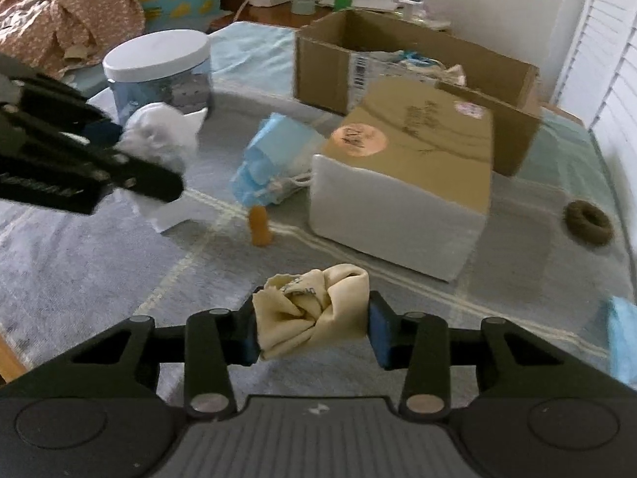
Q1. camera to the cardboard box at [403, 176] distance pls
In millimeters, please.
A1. 177

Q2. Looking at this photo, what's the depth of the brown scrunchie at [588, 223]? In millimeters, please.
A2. 216

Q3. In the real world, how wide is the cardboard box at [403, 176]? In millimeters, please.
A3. 90

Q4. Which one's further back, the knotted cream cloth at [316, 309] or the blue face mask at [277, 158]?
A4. blue face mask

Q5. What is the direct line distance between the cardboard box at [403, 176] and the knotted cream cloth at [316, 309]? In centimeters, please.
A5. 8.4

